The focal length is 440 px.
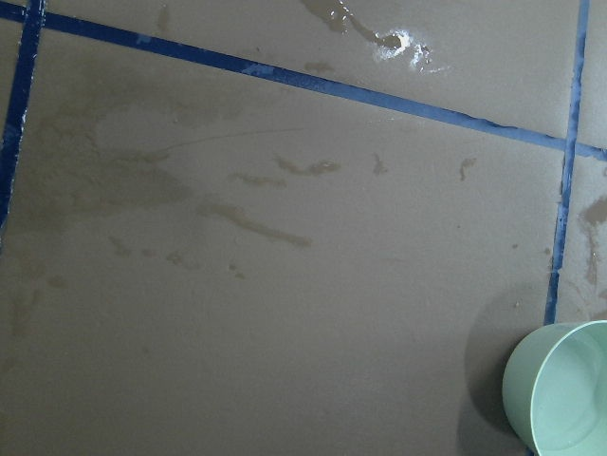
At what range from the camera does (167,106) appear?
0.283m

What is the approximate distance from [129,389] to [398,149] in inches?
9.61

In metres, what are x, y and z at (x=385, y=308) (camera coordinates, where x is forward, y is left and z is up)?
(0.320, -0.059, -0.056)

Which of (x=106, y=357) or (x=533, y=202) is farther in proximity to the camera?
(x=533, y=202)

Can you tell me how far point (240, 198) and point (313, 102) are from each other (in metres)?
0.084

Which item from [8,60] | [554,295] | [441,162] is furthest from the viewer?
[554,295]

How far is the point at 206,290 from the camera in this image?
289mm

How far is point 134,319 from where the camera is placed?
0.278 meters

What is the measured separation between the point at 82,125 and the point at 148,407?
0.591ft

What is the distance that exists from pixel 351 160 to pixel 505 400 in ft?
0.709

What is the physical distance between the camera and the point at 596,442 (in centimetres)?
34.5

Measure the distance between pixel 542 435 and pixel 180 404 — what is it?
10.87 inches

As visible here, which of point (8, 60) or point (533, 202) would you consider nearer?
point (8, 60)

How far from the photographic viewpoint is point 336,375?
12.23 inches

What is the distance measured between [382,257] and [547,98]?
0.192 meters

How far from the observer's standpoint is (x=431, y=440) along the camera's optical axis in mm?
329

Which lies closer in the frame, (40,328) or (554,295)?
(40,328)

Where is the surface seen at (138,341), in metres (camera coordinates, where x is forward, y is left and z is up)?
(0.278, 0.104, -0.070)

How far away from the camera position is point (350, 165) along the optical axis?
314 millimetres

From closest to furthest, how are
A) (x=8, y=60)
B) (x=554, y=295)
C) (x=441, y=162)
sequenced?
1. (x=8, y=60)
2. (x=441, y=162)
3. (x=554, y=295)

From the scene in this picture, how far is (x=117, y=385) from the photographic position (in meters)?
0.275

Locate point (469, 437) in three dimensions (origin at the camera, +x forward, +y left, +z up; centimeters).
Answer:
(33.7, -12.7, -15.8)

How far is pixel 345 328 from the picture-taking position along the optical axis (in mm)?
313
